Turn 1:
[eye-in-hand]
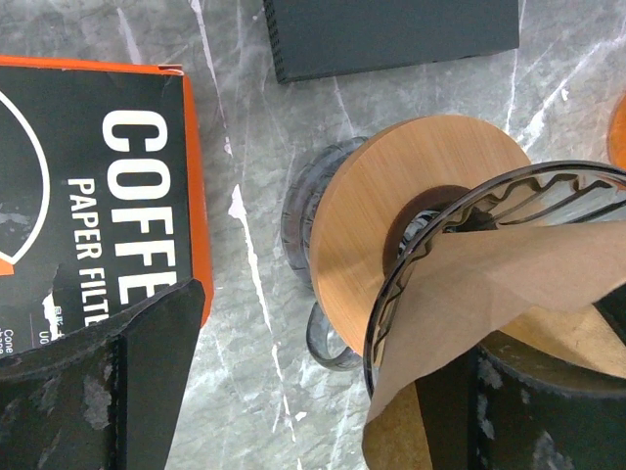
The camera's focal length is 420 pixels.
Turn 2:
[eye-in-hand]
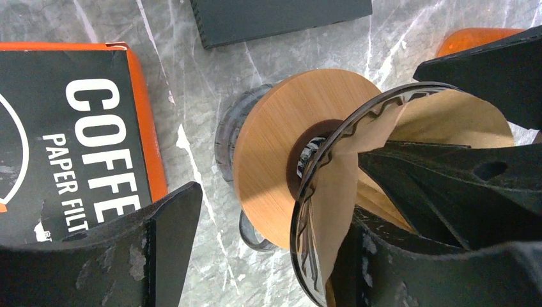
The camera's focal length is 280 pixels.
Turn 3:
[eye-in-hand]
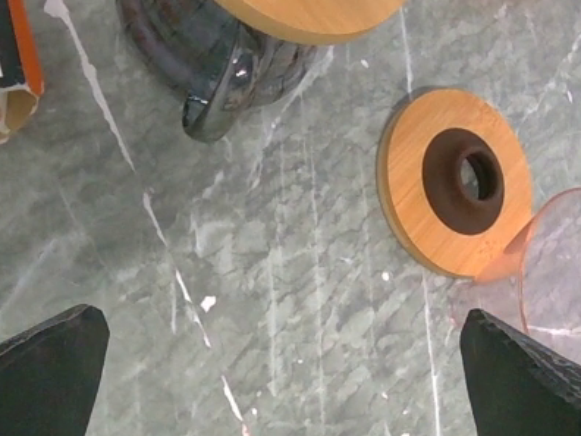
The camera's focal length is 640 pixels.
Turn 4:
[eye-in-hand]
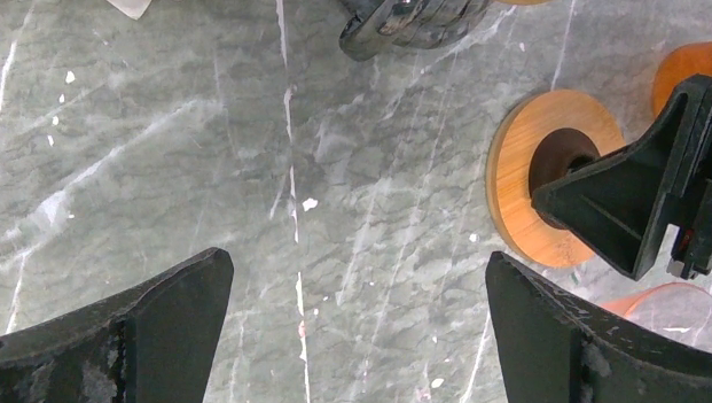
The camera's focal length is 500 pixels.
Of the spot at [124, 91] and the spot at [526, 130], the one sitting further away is the spot at [526, 130].
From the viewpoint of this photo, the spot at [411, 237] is 30.1 centimeters away.
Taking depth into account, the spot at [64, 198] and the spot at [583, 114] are 31.2 centimeters apart.
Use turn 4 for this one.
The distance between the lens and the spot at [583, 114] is 33.2 centimeters.
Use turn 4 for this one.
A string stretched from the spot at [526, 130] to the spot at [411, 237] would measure 10.3 centimeters.
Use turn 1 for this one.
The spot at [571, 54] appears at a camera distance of 31.4 centimeters.
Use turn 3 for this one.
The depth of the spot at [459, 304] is 39.7 centimeters.
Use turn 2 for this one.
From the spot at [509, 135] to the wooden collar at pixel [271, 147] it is 11.0 centimeters.
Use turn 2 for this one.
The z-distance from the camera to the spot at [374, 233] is 8.1 centimeters.
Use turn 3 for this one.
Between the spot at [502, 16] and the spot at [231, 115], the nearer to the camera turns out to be the spot at [231, 115].
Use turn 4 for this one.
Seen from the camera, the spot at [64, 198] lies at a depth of 23.2 centimeters.
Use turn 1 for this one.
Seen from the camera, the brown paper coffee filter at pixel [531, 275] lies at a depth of 9.2 centimeters.
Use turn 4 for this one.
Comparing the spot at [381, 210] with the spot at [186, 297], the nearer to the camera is the spot at [186, 297].
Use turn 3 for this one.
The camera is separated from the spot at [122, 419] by 29.3 centimeters.
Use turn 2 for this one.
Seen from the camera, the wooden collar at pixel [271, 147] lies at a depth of 15.8 centimeters.
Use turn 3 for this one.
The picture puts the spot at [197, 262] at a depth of 32.3 centimeters.
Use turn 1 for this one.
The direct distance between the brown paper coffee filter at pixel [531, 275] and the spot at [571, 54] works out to 30.4 centimeters.
